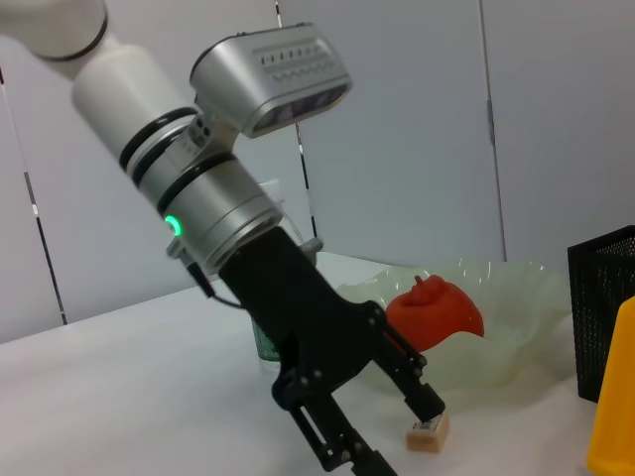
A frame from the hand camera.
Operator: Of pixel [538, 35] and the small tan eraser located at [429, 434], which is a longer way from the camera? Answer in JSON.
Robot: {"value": "pixel [538, 35]"}
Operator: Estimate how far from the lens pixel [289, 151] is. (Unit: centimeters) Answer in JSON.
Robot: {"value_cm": 97.4}
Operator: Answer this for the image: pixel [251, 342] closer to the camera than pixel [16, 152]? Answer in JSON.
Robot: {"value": true}
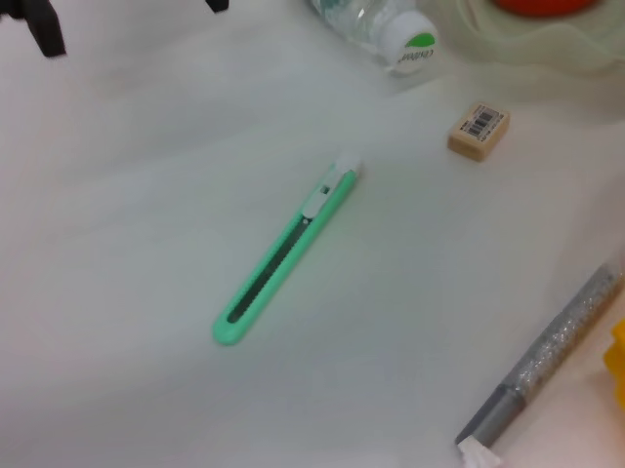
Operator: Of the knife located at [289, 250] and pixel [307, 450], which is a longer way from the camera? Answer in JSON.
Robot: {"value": "knife located at [289, 250]"}
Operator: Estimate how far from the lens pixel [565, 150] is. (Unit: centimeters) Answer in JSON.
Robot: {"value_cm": 33.4}
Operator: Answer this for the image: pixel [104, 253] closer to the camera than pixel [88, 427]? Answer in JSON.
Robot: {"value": false}
